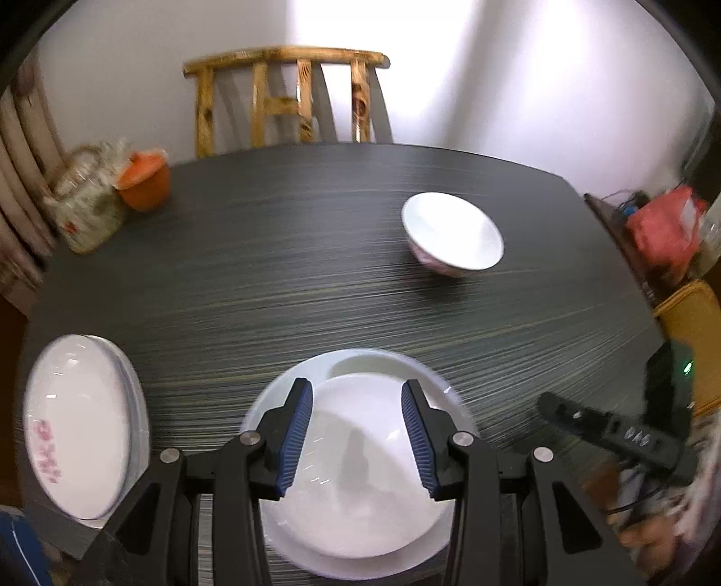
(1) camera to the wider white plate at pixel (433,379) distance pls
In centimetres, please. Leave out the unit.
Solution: 17.1
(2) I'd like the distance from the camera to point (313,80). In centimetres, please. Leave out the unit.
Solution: 42.5
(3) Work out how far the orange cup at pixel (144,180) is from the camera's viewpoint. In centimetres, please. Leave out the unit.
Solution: 24.9
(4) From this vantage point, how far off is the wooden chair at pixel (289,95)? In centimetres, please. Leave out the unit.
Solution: 43.8
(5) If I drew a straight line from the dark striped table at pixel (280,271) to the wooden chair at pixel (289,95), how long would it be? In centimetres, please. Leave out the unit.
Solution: 44.7
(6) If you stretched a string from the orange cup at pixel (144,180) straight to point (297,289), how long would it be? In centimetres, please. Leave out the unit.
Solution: 26.0
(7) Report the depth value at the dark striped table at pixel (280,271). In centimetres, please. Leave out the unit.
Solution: 27.4
